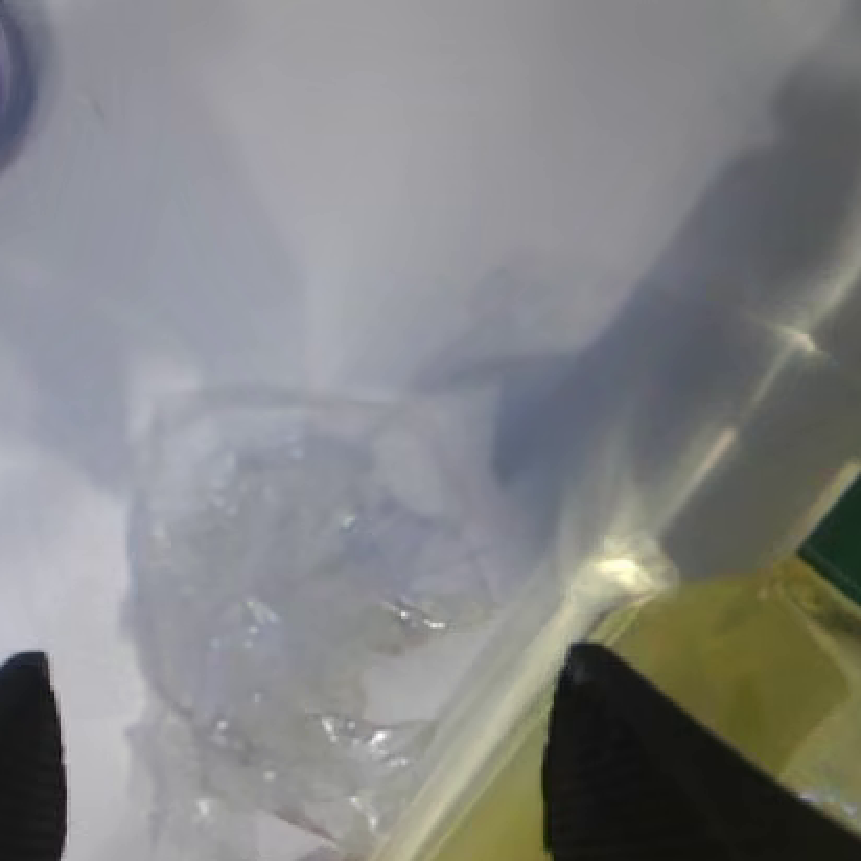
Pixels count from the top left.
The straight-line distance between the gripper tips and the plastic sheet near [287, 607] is 2 inches.
